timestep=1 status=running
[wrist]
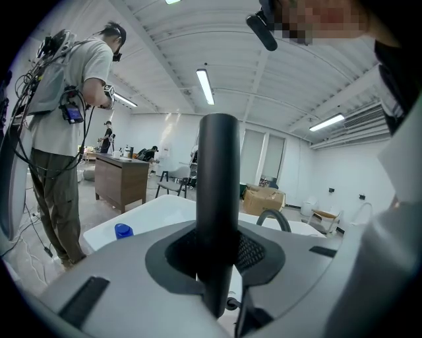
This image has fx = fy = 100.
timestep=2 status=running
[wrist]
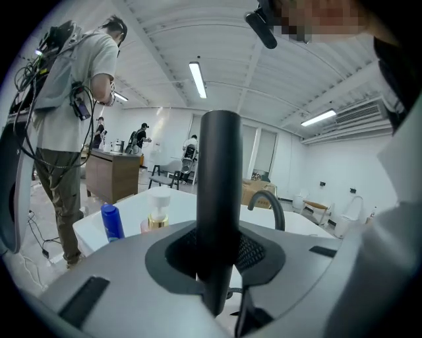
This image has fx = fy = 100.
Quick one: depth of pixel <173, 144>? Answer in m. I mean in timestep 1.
Around 3.85 metres

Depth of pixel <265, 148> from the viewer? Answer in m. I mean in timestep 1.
Around 3.56 metres

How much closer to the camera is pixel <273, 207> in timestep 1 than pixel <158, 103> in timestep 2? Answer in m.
1.40 metres

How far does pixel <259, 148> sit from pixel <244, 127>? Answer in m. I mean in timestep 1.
Around 1.04 metres

